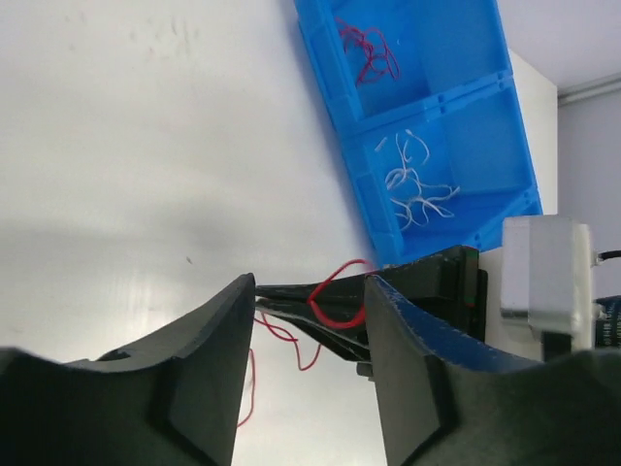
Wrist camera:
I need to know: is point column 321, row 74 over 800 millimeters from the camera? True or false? False.
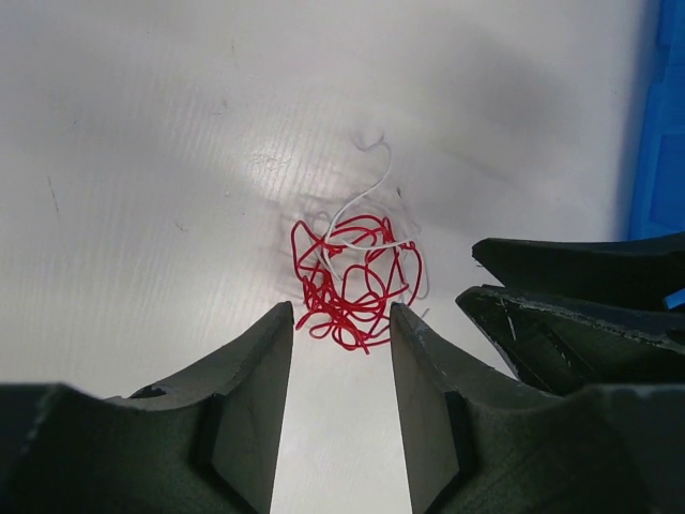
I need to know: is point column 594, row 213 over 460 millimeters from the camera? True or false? False.
